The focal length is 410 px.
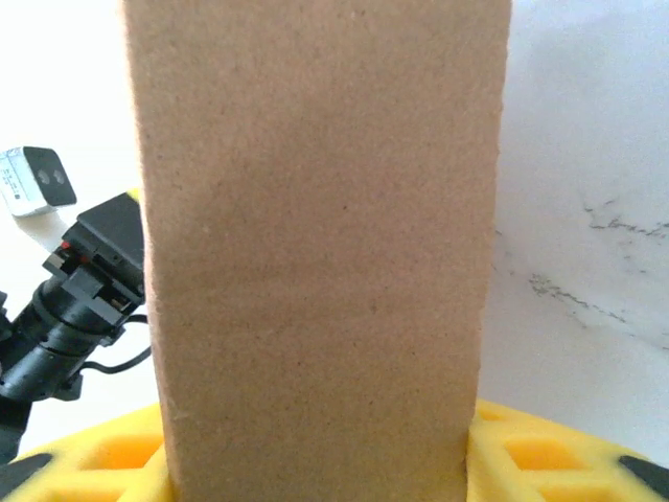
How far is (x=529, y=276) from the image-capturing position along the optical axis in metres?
0.136

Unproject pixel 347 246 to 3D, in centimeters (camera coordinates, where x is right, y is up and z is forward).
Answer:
(0.2, 0.1, 5.6)

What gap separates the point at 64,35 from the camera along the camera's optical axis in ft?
2.026

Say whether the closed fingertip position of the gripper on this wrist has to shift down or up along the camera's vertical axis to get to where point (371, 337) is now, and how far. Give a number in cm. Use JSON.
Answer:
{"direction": "up", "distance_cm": 2.4}

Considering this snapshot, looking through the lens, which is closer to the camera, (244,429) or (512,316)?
(244,429)

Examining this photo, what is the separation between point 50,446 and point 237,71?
66 mm

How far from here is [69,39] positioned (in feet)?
2.038

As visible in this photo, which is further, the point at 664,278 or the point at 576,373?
the point at 576,373

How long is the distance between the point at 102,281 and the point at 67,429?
1.899 feet

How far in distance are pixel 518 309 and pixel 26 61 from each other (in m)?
0.757

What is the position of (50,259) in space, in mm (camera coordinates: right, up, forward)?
(-173, -3, 249)

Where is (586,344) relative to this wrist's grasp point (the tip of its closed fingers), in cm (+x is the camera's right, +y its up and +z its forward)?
(7.4, 0.9, 2.8)

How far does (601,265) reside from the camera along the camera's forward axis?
115 mm

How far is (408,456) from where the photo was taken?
0.215 ft

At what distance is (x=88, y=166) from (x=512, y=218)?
27.28 inches

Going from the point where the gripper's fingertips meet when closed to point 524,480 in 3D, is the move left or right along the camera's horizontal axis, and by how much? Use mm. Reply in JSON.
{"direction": "right", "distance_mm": 26}

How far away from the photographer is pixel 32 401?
0.294m

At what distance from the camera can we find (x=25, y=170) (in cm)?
26.0

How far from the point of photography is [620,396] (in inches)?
4.48

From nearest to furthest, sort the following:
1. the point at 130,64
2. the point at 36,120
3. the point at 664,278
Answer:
the point at 130,64 → the point at 664,278 → the point at 36,120

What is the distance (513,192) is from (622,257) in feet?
0.131

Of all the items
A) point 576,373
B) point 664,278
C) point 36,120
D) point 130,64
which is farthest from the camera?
point 36,120

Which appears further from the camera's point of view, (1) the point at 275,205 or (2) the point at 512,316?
(2) the point at 512,316

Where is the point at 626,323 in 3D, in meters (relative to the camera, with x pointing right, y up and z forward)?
(0.079, -0.019, 0.110)

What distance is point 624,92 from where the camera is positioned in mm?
104

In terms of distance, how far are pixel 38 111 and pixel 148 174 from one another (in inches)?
28.98

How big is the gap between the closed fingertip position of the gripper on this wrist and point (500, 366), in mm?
85
